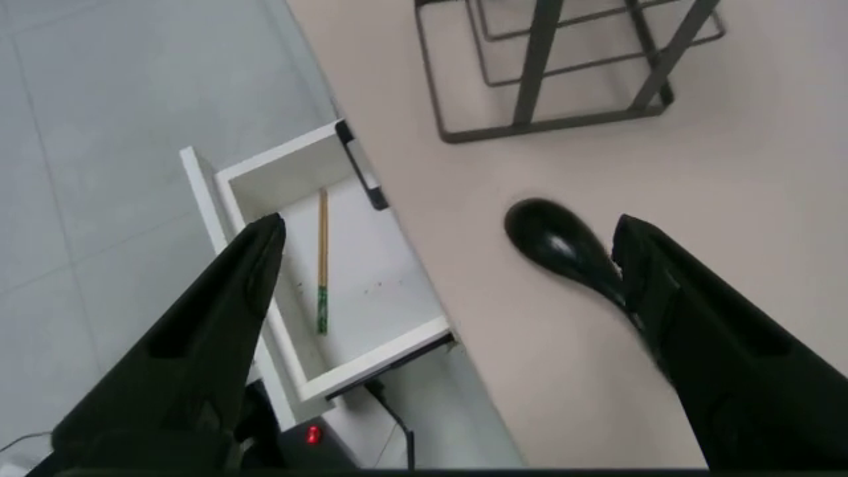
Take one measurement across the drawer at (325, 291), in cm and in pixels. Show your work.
True size ≈ 33.1 cm
Edges: (262, 154), (365, 376)
Size in the image = √((365 - 262)² + (376 - 154)²) = 245 px
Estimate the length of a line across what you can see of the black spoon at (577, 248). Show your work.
True size ≈ 3.0 cm
Edges: (562, 275), (589, 228)
Size in the image = √((589 - 562)² + (275 - 228)²) = 54 px
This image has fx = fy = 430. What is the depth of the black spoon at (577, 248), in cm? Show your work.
Depth = focal length · true size / size in the image = 430 · 3.0 / 54 = 23.9 cm
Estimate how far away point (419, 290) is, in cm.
66.8
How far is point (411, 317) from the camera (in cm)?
65.6
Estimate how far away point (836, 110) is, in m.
0.29
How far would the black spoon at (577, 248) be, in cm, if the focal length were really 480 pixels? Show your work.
Depth = focal length · true size / size in the image = 480 · 3.0 / 54 = 26.7 cm
